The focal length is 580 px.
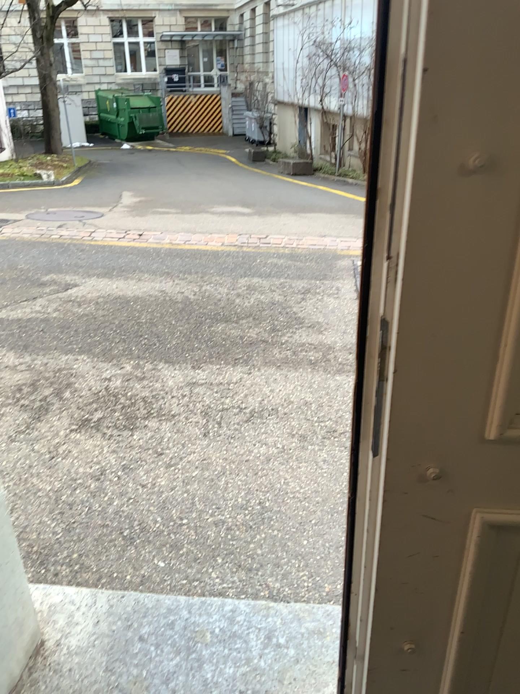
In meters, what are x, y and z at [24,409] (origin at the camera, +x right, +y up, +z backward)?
(-1.23, -0.37, -3.02)

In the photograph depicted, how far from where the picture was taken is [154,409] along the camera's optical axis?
3039mm

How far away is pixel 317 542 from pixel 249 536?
26 centimetres

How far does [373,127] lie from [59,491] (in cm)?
218

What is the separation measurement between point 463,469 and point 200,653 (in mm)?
1155

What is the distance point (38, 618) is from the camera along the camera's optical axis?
5.64ft

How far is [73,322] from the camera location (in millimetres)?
4086

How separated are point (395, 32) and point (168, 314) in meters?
3.76

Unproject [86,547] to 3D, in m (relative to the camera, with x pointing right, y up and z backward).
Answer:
(-0.64, -0.77, -2.13)

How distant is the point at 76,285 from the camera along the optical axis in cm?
484

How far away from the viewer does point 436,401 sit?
75 cm

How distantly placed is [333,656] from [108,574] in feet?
2.77

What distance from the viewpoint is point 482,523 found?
0.81 meters

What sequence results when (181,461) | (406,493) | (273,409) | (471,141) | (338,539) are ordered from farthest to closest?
(273,409), (181,461), (338,539), (406,493), (471,141)

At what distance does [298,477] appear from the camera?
100 inches

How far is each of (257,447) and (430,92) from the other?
89.9 inches

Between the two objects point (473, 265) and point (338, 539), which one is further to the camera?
point (338, 539)

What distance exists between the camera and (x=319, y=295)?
470 cm

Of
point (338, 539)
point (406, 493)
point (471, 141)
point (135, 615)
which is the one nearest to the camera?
point (471, 141)

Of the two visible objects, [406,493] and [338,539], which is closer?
[406,493]

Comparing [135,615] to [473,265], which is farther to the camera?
[135,615]

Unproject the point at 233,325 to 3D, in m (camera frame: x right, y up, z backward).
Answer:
(-0.19, 0.10, -4.13)

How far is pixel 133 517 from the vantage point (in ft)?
7.50
